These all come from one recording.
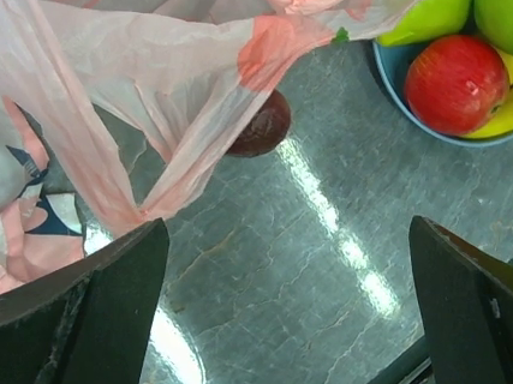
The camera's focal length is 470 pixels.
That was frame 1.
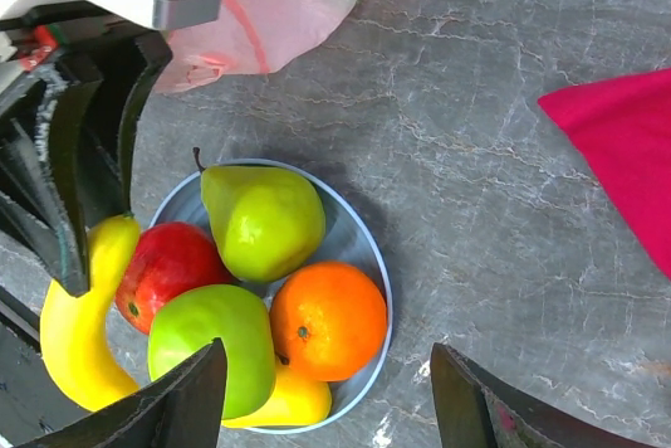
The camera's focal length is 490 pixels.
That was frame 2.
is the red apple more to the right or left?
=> left
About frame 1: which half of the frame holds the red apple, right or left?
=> right
